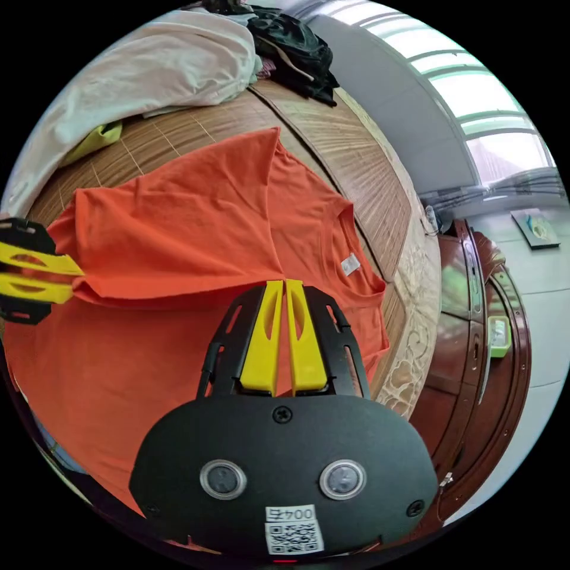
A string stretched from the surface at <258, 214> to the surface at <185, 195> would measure 10.4 centimetres.
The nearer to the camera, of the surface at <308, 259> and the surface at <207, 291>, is the surface at <207, 291>.
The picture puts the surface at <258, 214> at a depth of 22.0 centimetres.
